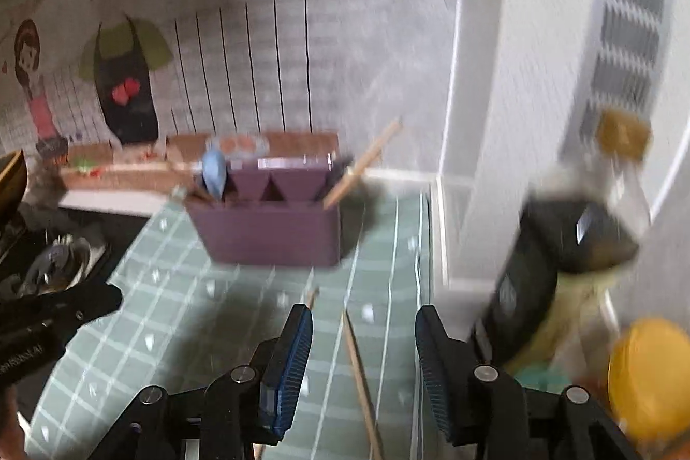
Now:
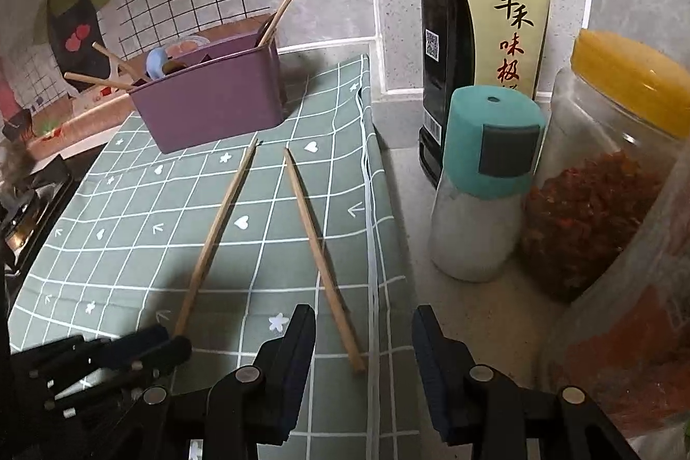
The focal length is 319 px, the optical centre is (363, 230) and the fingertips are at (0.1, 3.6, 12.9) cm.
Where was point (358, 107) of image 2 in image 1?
[416, 278]
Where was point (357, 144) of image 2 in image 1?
[412, 326]
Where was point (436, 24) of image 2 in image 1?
[521, 287]
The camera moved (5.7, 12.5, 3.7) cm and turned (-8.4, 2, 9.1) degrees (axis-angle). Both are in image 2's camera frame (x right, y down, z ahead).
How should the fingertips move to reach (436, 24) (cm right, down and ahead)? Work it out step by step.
Same point in image 1: (521, 287)
Lens distortion: too large to triangulate
Estimated depth ~ 16.5 cm
Right of the camera ~ 4.5 cm
Down from the camera ~ -12.9 cm
Offset = (right, down, depth) - fingertips = (4.5, -12.9, 16.5) - (0.1, 3.6, 12.9) = (4.4, -16.5, 3.6) cm
Would the fingertips close on that exact spot? no
